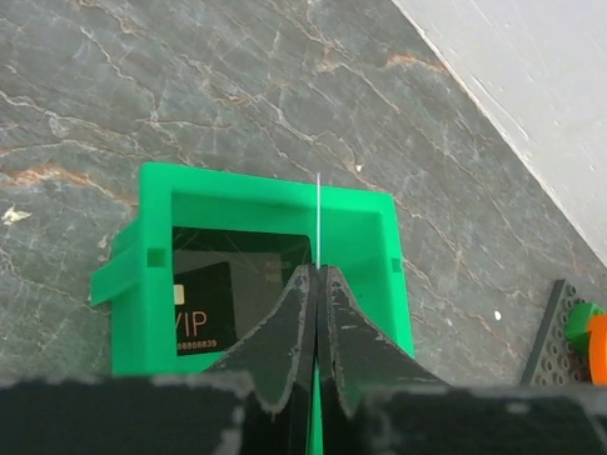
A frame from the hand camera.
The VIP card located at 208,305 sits 23.9 centimetres from the camera.
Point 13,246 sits 23.4 centimetres from the camera.
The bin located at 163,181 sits 19.5 centimetres from the camera.
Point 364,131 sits 37.1 centimetres from the camera.
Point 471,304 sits 38.8 centimetres from the camera.
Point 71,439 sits 3.3 centimetres from the camera.
